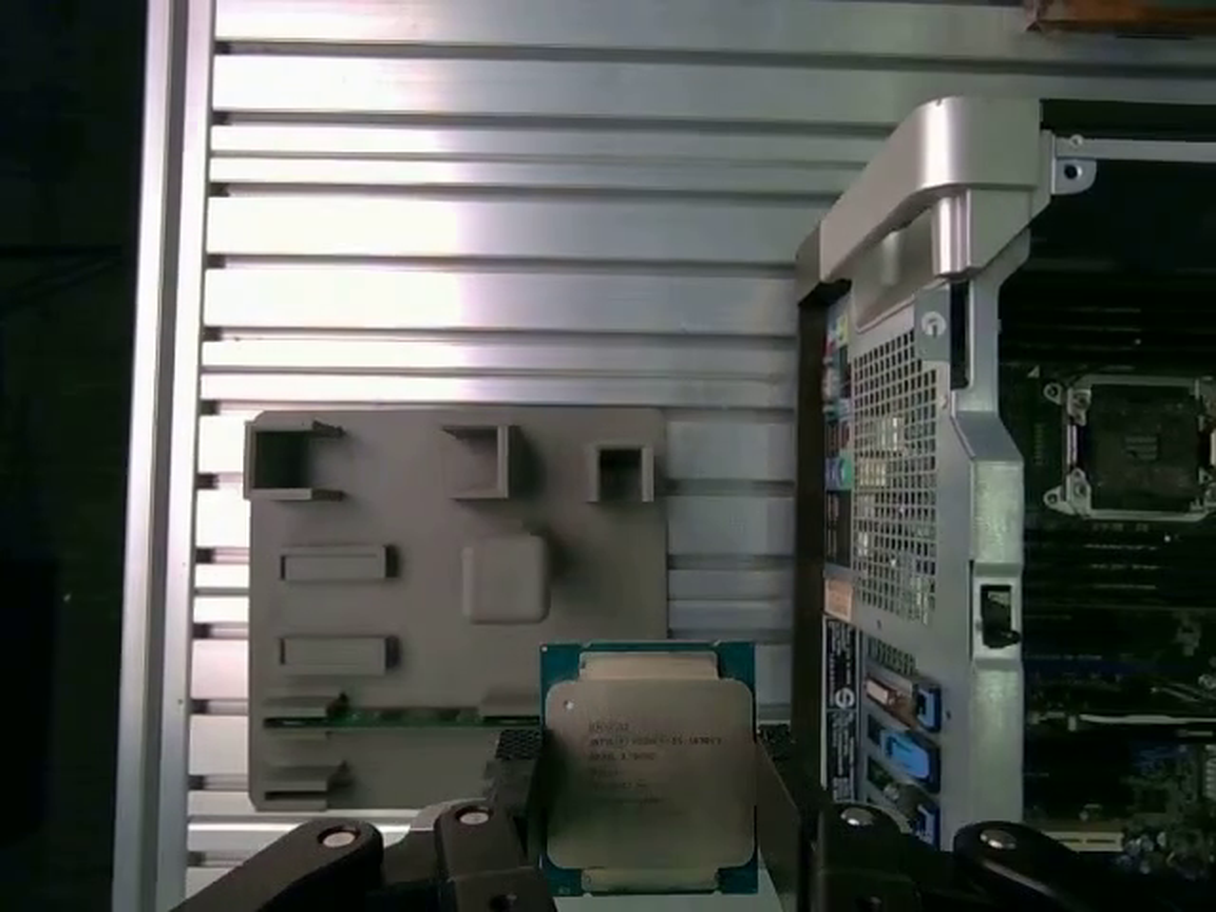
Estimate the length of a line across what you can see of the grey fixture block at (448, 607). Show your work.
Real size ≈ 21.8 cm
Endpoints: (252, 609), (666, 606)
Size in pixels = √((666 − 252)² + (609 − 606)²) = 414 px
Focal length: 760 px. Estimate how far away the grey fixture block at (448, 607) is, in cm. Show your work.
Depth = focal length × real size ÷ size in pixels = 760 × 21.8 ÷ 414 = 40.0 cm
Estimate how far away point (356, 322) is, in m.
0.408
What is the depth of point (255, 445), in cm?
36.1
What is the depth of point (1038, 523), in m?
0.388
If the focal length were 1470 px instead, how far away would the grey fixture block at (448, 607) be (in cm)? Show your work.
Depth = focal length × real size ÷ size in pixels = 1470 × 21.8 ÷ 414 = 77.4 cm
